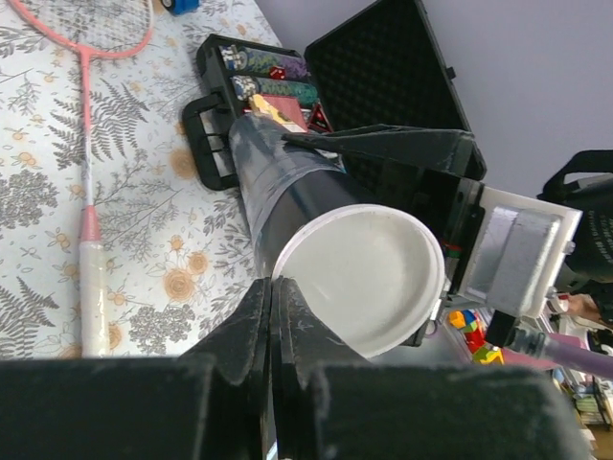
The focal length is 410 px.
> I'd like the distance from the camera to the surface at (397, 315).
roughly 6.5 inches
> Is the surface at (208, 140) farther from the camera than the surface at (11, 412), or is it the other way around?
the surface at (208, 140)
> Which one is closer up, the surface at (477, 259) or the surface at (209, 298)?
the surface at (477, 259)
